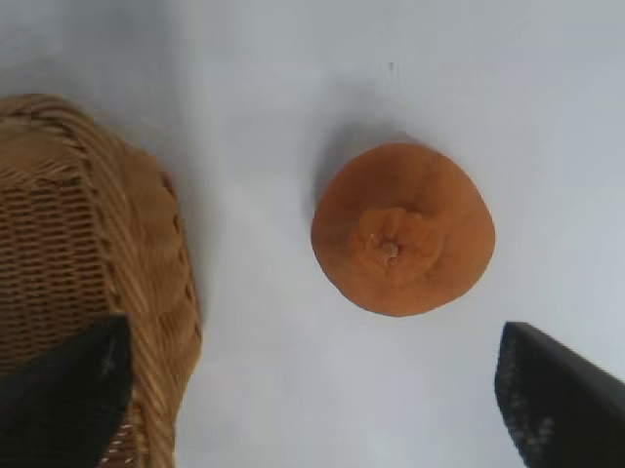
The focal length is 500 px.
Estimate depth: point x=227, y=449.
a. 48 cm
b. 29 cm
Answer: b. 29 cm
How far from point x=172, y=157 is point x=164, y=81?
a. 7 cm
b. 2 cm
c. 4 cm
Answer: c. 4 cm
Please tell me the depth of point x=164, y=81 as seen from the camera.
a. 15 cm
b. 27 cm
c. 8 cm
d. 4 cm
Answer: b. 27 cm
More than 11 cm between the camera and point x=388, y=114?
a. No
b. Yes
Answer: b. Yes
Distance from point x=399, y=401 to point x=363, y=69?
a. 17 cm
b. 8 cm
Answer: a. 17 cm
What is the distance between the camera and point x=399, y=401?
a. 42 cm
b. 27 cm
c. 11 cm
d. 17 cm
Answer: b. 27 cm
